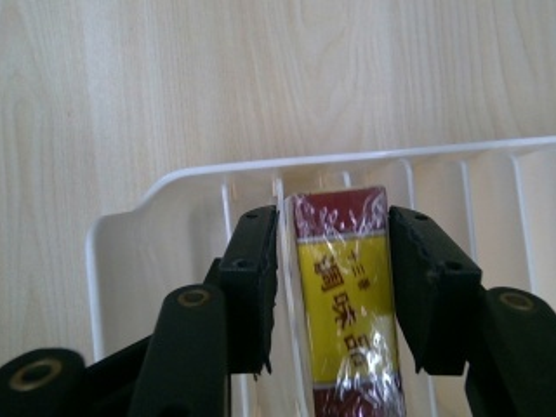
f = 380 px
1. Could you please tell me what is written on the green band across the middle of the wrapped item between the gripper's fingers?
The middle band is actually yellow rather than green, and it has dark Chinese characters printed on it.
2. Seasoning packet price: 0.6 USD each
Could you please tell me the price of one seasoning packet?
One seasoning packet costs 0.6 USD.
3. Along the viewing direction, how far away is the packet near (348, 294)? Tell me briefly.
From the lens, the packet near (348, 294) is about 8.6 cm away.
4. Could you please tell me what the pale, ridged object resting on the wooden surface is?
A white plastic tray.
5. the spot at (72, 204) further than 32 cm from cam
no
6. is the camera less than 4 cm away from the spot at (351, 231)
no
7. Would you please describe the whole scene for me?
A black two-fingered gripper is positioned around a shiny, plastic-wrapped packet in dark red and yellow with Chinese characters on it. The packet is in a white ridged plastic tray, which sits on a light wood-grain surface.
